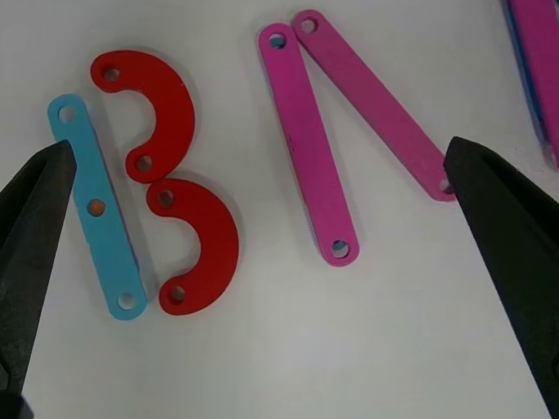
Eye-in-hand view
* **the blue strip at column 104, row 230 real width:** 2.1 centimeters.
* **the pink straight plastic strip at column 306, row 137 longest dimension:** 13.2 centimeters.
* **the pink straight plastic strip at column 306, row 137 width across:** 2.1 centimeters.
